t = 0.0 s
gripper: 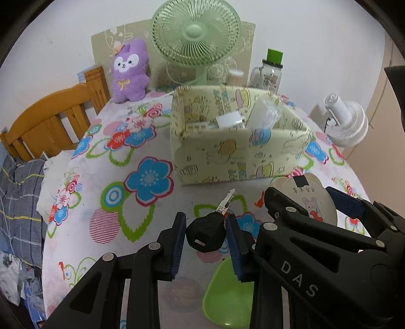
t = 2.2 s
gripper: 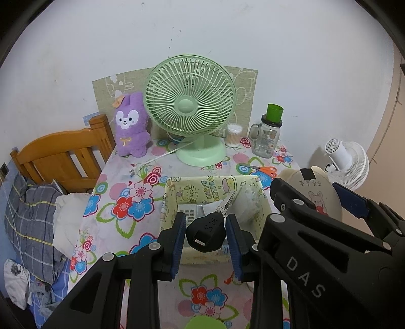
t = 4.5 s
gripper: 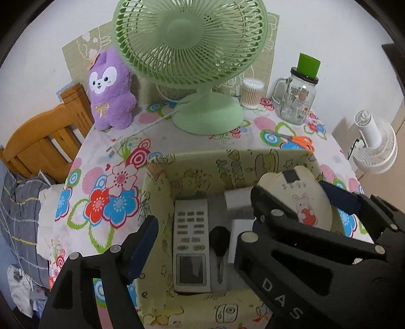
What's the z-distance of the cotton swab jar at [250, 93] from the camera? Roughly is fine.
34 centimetres
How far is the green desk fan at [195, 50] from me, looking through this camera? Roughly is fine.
15 centimetres
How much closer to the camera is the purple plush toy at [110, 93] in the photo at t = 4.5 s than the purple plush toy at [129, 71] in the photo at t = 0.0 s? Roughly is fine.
9 centimetres
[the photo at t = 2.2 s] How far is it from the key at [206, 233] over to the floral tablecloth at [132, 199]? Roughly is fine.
34 centimetres
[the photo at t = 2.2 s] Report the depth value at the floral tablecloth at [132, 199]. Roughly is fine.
39 centimetres
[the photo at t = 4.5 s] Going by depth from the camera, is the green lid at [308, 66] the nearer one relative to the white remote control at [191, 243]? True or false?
false
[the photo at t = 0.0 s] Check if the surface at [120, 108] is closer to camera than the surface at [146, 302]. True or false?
false
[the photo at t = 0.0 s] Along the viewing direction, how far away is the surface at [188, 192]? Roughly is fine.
23 centimetres
